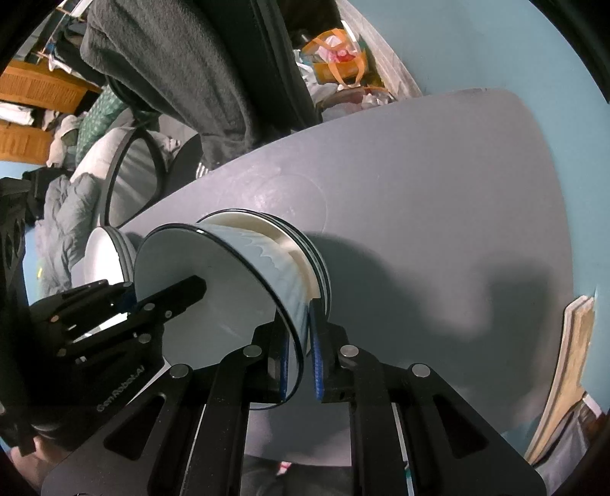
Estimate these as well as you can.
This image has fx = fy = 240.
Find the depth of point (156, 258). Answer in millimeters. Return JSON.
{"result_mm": 126}
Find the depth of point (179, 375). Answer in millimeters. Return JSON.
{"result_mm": 62}
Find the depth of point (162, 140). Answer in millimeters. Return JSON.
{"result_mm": 1060}
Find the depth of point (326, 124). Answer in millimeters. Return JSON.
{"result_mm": 199}
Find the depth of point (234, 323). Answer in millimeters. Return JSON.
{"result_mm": 157}
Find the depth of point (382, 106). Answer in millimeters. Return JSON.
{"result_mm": 181}
